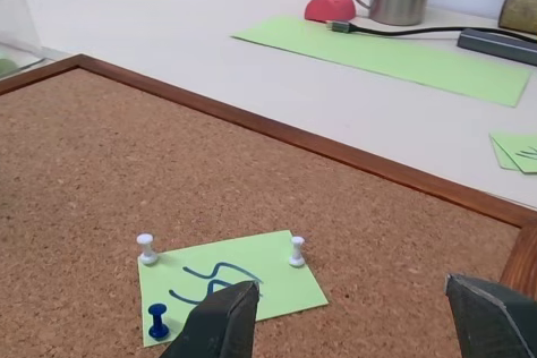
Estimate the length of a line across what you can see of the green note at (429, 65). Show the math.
True size: about 29.0 cm
Edge pixels: (262, 23), (524, 89)
Size in the image = sqrt((524 - 262)^2 + (89 - 23)^2) = 270 px
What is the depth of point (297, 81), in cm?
39.1
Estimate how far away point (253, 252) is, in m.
0.21
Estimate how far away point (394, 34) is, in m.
0.50
